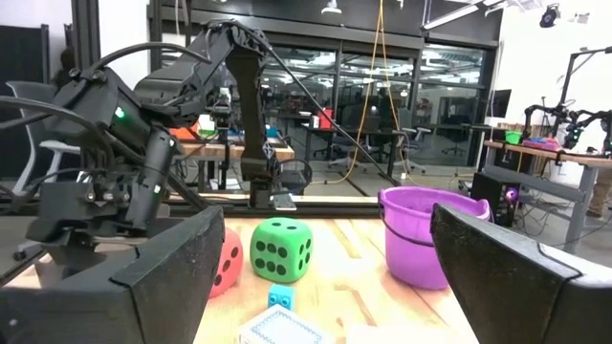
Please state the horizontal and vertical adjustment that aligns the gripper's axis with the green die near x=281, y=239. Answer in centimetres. 4.5 centimetres left and 20.5 centimetres down.
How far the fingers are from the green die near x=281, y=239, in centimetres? 36.7 centimetres.
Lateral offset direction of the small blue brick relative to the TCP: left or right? Left.
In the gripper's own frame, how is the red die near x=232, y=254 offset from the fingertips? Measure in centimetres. 11.3 centimetres left, 21.6 centimetres down and 27.8 centimetres forward.
